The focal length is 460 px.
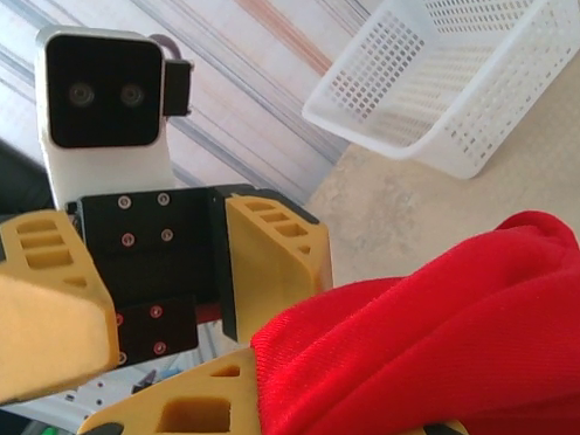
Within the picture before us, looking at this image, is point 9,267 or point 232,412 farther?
point 9,267

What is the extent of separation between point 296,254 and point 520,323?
78 millimetres

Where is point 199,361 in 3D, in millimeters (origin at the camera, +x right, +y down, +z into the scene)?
(-152, 241, 769)

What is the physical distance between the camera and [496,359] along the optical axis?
0.07 meters

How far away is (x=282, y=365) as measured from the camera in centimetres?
6.8

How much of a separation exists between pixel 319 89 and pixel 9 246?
2.151 ft

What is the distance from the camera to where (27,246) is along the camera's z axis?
0.413 ft

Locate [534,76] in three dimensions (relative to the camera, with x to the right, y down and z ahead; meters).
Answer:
(0.250, -0.144, 0.473)

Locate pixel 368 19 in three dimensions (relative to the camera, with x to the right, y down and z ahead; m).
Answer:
(0.123, -0.311, 0.715)

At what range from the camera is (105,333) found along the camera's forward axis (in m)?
0.10

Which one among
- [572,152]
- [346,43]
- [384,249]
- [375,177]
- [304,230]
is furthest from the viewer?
[346,43]

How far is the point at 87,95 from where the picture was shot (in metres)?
0.16

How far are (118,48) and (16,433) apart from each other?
150.4 centimetres

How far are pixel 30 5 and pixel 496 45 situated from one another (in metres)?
0.65

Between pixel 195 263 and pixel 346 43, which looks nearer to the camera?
pixel 195 263

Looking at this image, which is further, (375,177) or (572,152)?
(375,177)

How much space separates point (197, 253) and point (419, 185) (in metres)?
0.44

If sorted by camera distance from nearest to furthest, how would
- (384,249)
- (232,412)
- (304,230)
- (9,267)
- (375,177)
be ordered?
1. (232,412)
2. (9,267)
3. (304,230)
4. (384,249)
5. (375,177)

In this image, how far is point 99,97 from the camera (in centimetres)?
16.5

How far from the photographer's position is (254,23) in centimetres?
73.7

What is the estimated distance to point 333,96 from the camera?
2.420 feet

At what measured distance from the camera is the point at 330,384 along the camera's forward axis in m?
0.06

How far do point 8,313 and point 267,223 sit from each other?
0.276ft
